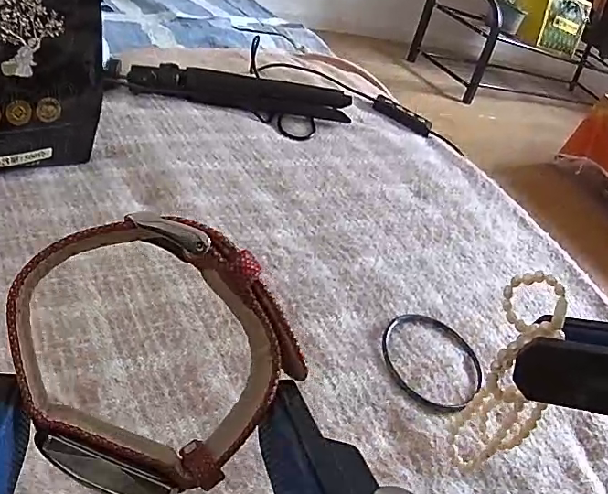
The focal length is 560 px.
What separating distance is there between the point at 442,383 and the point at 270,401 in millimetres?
228

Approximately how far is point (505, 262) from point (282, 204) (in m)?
0.19

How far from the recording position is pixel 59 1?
0.996ft

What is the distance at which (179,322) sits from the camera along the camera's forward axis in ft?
0.94

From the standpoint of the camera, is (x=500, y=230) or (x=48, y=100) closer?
(x=48, y=100)

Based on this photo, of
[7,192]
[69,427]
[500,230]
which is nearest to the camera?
[69,427]

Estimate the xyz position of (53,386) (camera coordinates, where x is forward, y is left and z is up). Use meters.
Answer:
(0.230, 0.110, -0.064)

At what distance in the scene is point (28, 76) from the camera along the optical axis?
1.008 feet

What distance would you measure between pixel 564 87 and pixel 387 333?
9.483 feet

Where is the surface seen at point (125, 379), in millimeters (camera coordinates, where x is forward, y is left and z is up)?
(247, 81, -62)

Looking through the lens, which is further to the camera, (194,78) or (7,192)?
(194,78)

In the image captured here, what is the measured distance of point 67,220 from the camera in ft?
1.04

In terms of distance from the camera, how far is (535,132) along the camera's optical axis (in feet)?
6.26

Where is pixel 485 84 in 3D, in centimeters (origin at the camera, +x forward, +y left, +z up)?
(207.8, -73.8, 61.2)

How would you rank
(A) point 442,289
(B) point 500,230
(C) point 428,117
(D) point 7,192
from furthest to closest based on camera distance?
(C) point 428,117, (B) point 500,230, (A) point 442,289, (D) point 7,192

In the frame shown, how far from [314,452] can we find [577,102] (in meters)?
2.99

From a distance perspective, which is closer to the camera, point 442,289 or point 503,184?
point 442,289

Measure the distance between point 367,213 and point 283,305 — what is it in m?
0.14

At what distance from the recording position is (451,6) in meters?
2.08

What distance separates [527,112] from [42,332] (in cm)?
219.1

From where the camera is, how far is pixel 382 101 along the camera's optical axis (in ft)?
1.98

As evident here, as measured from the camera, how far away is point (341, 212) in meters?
0.42

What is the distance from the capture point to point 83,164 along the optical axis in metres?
0.37
